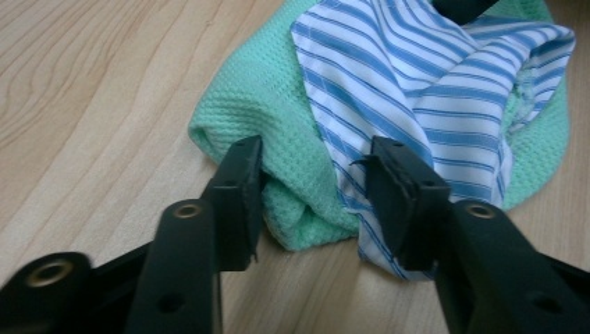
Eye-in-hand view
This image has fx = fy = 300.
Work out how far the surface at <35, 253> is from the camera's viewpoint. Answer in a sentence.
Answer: The depth of the surface at <35, 253> is 9.4 cm.
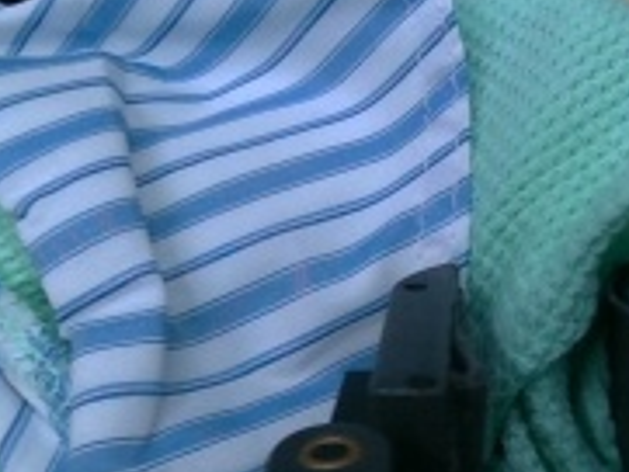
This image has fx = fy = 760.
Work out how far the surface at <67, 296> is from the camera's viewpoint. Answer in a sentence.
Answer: The depth of the surface at <67, 296> is 9.1 cm.
